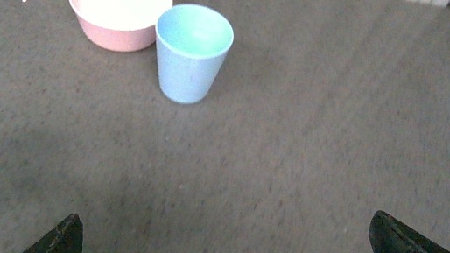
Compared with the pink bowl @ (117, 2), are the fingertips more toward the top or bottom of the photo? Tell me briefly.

The fingertips are closer to the bottom edge than the pink bowl @ (117, 2).

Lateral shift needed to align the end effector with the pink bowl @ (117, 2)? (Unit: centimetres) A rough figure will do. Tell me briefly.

To be in line with the pink bowl @ (117, 2), the fingertips should slide 11 centimetres left.

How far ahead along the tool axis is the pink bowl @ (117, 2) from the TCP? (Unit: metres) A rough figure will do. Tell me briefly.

The axial distance from the jaws to the pink bowl @ (117, 2) is 0.41 metres.

